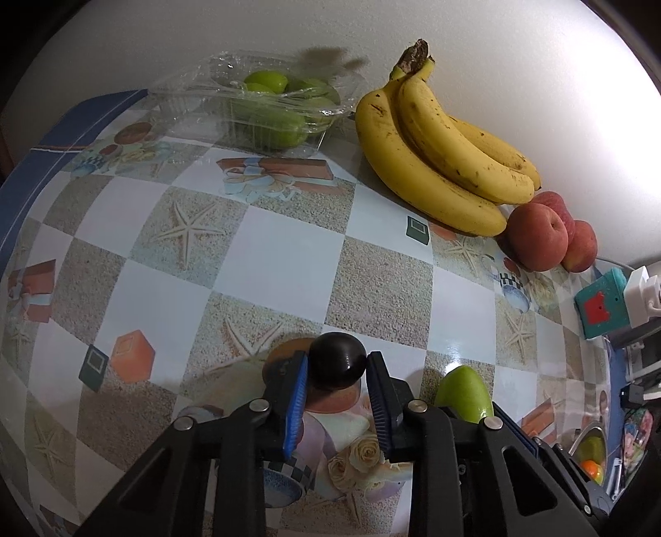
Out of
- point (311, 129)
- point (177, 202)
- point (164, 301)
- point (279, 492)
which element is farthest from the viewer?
point (311, 129)

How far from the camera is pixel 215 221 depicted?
14.6cm

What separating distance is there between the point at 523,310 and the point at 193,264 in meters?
0.268

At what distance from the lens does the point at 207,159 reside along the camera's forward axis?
168 mm

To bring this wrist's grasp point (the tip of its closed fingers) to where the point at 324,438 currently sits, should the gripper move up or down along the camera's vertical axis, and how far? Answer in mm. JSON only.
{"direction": "down", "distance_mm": 42}

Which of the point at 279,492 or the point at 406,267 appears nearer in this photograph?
the point at 279,492

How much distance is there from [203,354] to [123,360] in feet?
0.173

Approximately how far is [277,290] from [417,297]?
0.090 m

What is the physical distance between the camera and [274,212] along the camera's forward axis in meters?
0.160

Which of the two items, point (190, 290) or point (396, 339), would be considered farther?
point (396, 339)

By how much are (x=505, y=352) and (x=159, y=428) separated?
240 millimetres

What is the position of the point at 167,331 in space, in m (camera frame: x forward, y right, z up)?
(0.116, -0.092, -0.022)

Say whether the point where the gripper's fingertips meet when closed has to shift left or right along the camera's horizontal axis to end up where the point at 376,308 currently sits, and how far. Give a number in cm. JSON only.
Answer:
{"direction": "right", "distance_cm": 2.5}

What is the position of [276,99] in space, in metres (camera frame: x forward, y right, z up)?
(0.144, -0.043, 0.141)

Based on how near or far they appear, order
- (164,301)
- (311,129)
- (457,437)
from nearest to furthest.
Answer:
(457,437)
(164,301)
(311,129)

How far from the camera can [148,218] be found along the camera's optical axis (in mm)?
133

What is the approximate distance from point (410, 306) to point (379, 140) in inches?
4.99

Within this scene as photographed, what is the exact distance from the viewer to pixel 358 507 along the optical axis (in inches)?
4.06

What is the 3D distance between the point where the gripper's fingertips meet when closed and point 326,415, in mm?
32

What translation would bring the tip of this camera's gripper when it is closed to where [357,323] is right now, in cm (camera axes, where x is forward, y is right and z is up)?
(1.5, 1.3, 1.6)

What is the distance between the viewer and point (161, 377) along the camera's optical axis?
0.106 meters

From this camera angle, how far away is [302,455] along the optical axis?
0.110m

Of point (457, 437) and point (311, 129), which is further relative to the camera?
point (311, 129)

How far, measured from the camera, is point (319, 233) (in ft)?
0.532

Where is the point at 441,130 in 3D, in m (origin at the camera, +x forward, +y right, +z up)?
(0.152, 0.080, 0.122)

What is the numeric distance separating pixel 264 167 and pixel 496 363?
0.770ft

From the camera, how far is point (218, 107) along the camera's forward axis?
14.7 cm
